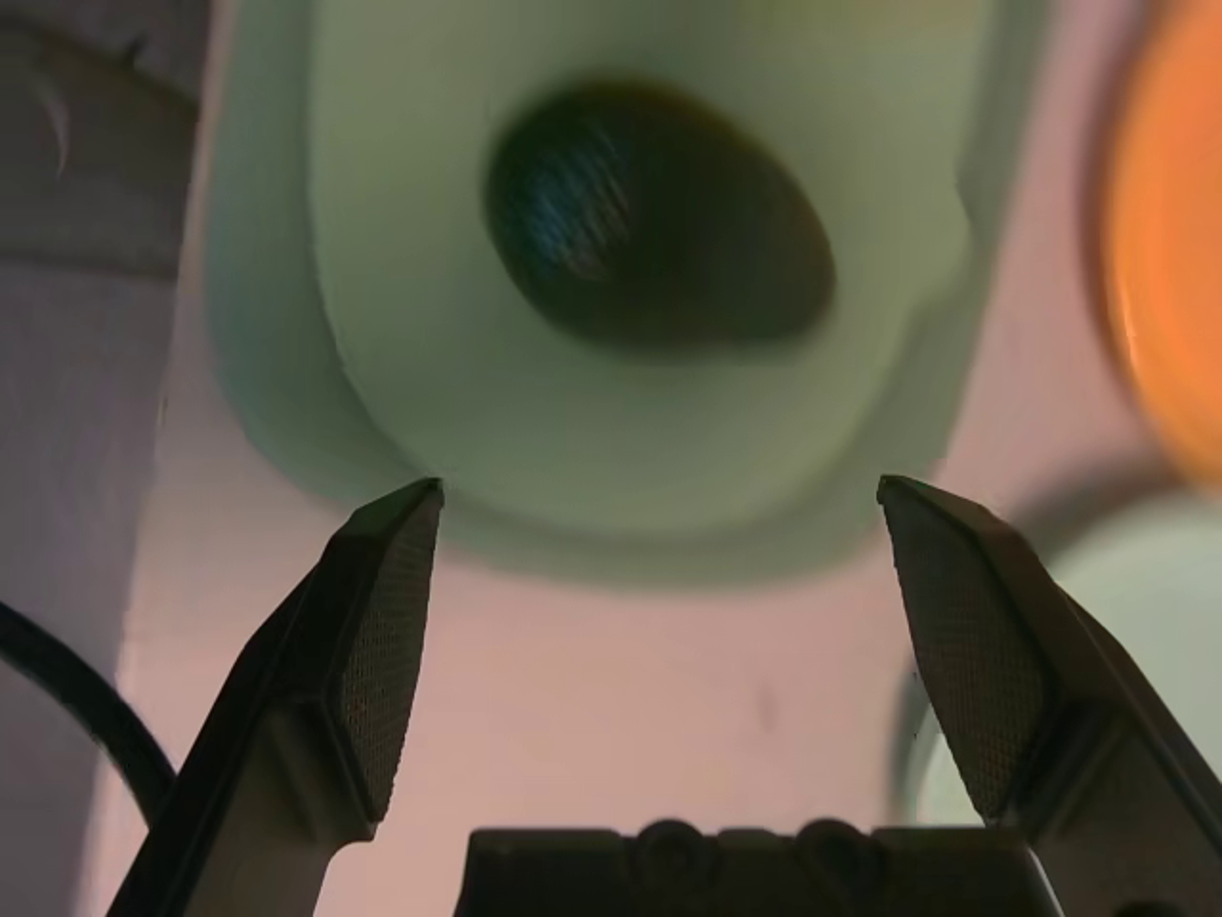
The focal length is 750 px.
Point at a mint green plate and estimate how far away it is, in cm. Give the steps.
Location: (592, 467)
Endpoints: (207, 293), (986, 293)
Span in the image = 986 - 207 = 779 px
Real span ≈ 21.5 cm
Distance = focal length × real span / span in the image = 750 × 21.5 / 779 = 20.7 cm
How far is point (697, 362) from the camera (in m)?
0.208
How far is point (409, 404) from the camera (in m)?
0.195
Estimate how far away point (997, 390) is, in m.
0.228
